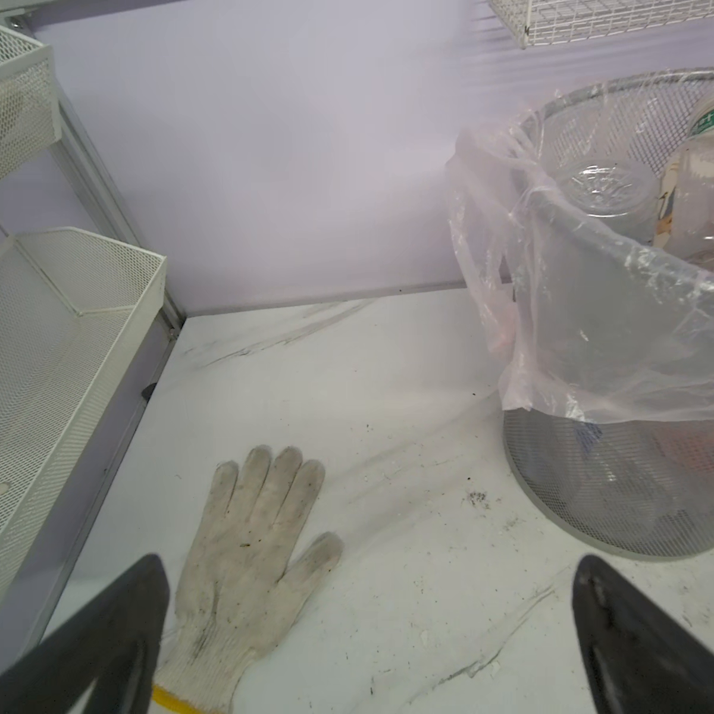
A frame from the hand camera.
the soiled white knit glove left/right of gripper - left
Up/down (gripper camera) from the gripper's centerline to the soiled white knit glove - down
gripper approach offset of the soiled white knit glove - 16.6 cm
